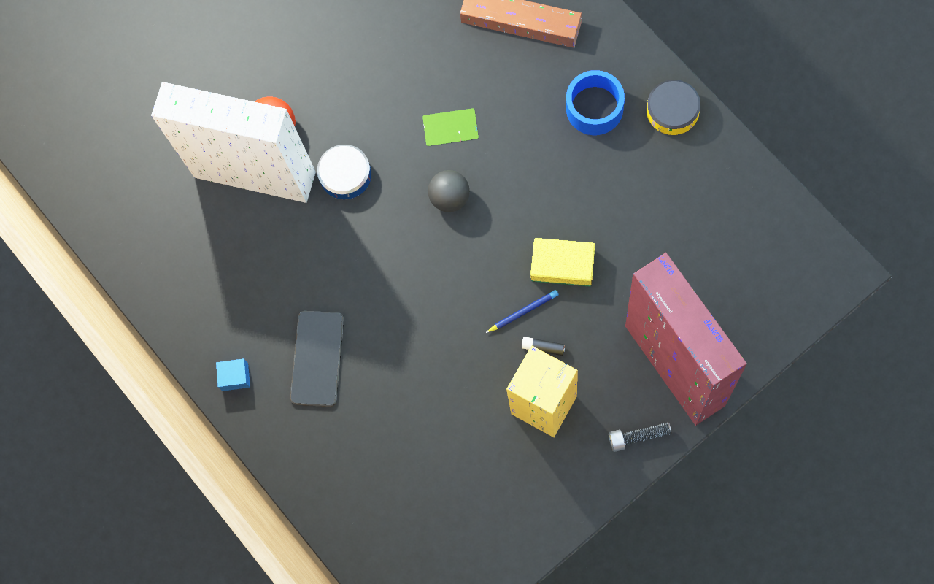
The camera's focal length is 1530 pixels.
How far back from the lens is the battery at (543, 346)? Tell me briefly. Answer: That's 238 cm.
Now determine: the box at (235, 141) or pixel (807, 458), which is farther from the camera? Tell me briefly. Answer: It would be pixel (807, 458).
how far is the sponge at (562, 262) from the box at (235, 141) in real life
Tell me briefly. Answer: They're about 54 cm apart.
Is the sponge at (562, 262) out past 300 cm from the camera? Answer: No
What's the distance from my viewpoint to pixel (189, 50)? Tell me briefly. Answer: It's about 257 cm away.
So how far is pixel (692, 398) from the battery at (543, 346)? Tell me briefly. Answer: About 26 cm, straight-line.
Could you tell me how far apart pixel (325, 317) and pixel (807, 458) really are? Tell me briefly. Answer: 125 cm or so.
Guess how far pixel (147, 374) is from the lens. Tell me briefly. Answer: About 215 cm.
